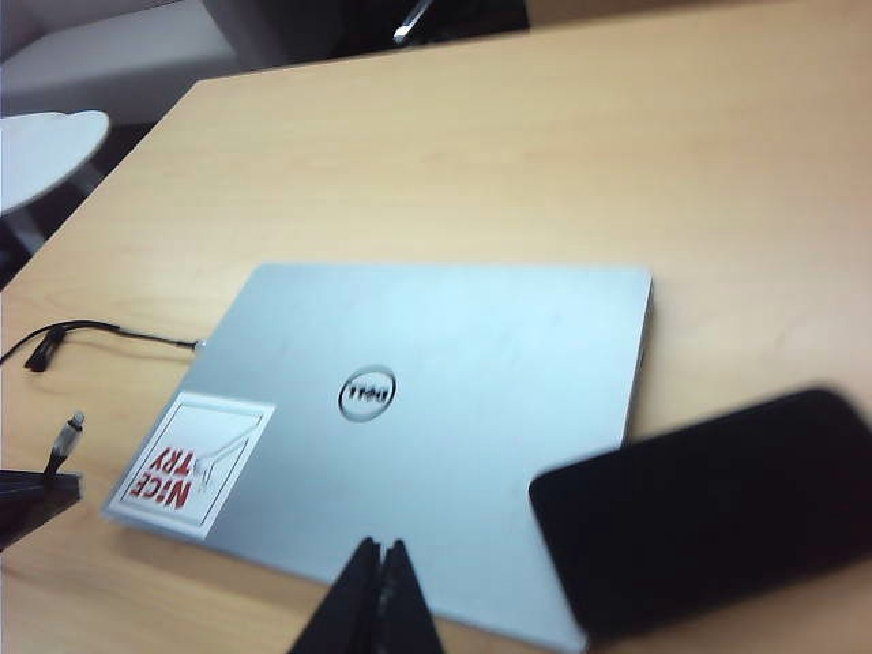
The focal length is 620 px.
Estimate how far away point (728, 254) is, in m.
0.404
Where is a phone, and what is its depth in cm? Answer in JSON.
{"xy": [728, 507], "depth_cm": 29.1}
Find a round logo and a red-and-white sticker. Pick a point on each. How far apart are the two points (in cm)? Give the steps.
Round logo: pixel (368, 394), depth ≈ 39.5 cm
Red-and-white sticker: pixel (183, 476), depth ≈ 40.2 cm
Offset across the image ≈ 13.2 cm
Depth offset = 40.2 − 39.5 = 0.7 cm
Straight-line distance = √(offset across the image² + depth offset²) = √(13.2² + 0.7²) = 13.2 cm
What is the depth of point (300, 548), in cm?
34.2
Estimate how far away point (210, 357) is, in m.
0.469
